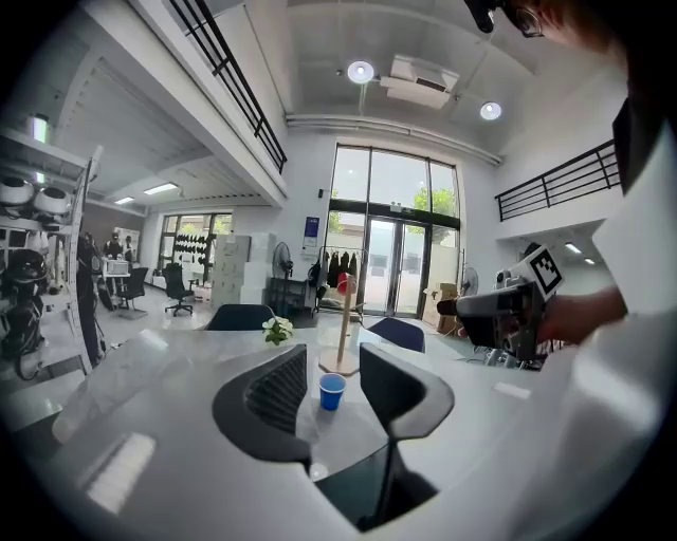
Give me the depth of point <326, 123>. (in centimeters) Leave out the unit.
321.7
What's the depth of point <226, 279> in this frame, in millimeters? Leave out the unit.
3100
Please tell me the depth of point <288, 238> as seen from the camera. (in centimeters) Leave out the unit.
351.3
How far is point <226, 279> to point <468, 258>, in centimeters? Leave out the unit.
572.7
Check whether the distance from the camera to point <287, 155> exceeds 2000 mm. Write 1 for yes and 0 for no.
1
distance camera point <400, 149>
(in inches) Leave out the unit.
144.5
